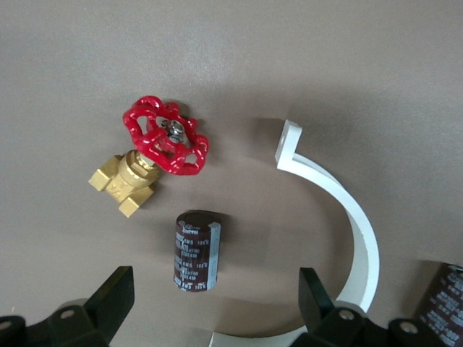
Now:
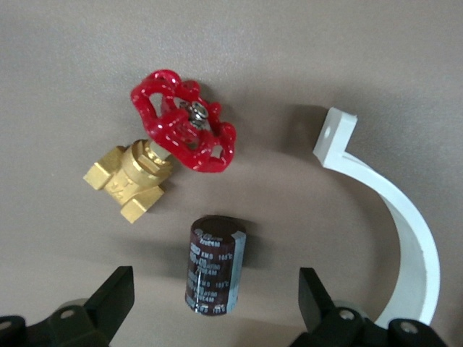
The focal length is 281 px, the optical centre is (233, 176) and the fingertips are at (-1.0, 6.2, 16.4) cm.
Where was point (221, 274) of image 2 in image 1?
[200, 256]
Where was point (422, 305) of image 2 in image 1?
[367, 279]
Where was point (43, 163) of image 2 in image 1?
[56, 170]
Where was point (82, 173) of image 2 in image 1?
[87, 177]
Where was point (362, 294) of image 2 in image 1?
[323, 274]
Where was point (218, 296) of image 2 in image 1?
[199, 275]
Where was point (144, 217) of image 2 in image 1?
[138, 213]
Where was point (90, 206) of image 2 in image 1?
[94, 204]
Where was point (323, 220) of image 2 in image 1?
[287, 212]
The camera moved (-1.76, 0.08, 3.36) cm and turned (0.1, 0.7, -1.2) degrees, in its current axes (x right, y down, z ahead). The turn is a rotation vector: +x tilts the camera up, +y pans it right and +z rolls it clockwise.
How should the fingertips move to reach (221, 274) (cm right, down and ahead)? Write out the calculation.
In image 1: (200, 256)
Lens distortion: small
Without the rotation = (200, 256) rotated by (-0.1, -0.7, 1.2) degrees = (195, 256)
Shift in x = 195 - 221 = -26 px
Pixels from centre = 195 - 233 = -38 px
Depth = (focal length * move right - pixels from centre * move ahead) / shift = (281 * (-1.76) - (-38) * 3.36) / (-26) = (-494.56 - (-127.68)) / (-26) = -366.88 / (-26) = 14.1 cm
Right of the camera = (x - centre x) * depth / focal length = (221 - 233) * 14.1 / 281 = -0.6 cm
Down from the camera = (y - centre y) * depth / focal length = (274 - 176) * 14.1 / 281 = 4.9 cm
Offset = (right, down, depth) - fingertips = (-0.6, 4.9, 14.1) - (-1.0, 6.2, 16.4) = (0.4, -1.3, -2.3) cm
Between the fingers? maybe
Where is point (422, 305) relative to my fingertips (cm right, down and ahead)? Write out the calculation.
In image 1: (367, 279)
Lens distortion: small
Without the rotation = (367, 279) rotated by (-0.1, -0.7, 1.2) degrees = (361, 282)
Shift in x = 361 - 422 = -61 px
Pixels from centre = 361 - 233 = 128 px
Depth = (focal length * move right - pixels from centre * move ahead) / shift = (281 * (-1.76) - 128 * 3.36) / (-61) = (-494.56 - 430.08) / (-61) = -924.64 / (-61) = 15.2 cm
Right of the camera = (x - centre x) * depth / focal length = (422 - 233) * 15.2 / 281 = 10.2 cm
Down from the camera = (y - centre y) * depth / focal length = (305 - 176) * 15.2 / 281 = 7.0 cm
Offset = (right, down, depth) - fingertips = (10.2, 7.0, 15.2) - (-1.0, 6.2, 16.4) = (11.2, 0.8, -1.2) cm
Between the fingers? no
